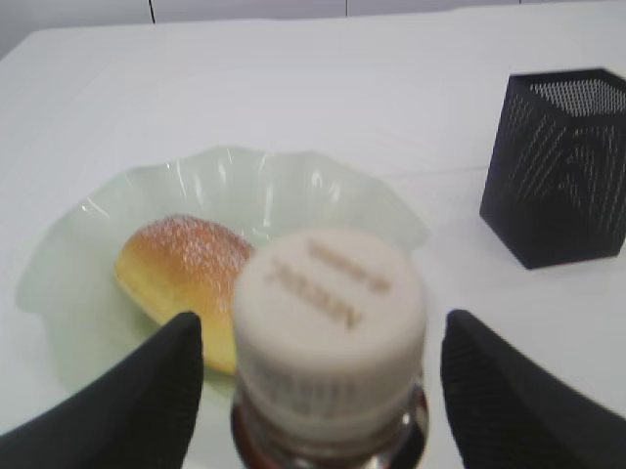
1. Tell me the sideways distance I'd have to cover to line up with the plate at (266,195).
39mm to the left, roughly.
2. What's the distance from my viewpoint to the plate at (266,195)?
Depth: 362mm.
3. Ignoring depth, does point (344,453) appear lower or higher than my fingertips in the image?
In the image, point (344,453) appears lower than the fingertips.
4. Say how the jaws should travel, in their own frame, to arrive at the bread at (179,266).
It's 72mm to the left, 39mm down and 122mm forward.
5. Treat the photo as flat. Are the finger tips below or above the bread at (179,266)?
In the photo, the finger tips are below the bread at (179,266).
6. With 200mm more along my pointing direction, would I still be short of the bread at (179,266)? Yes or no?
No.
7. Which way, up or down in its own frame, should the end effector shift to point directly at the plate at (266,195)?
In gripper coordinates, the vertical direction toward the plate at (266,195) is down.
